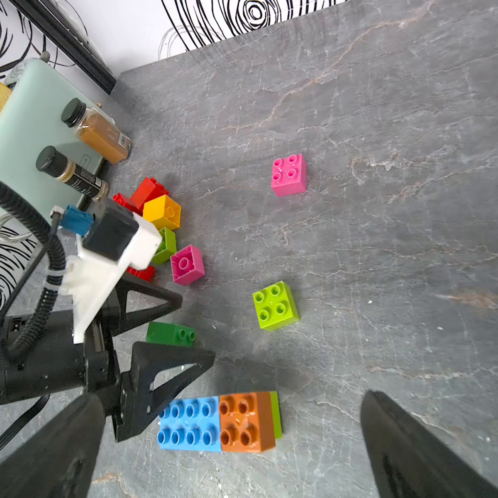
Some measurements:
[request] A curtain is raised over the photo from its bottom edge. Which of the orange brick at <245, 410> or the green brick at <276, 310> gets covered first?
[A] the orange brick
[B] the green brick
[reply] A
[request] In the camera image, which way does the gripper travel when it goes straight from the blue brick at <190, 417> over to the green brick at <276, 310>: right or left?
[A] left
[B] right
[reply] B
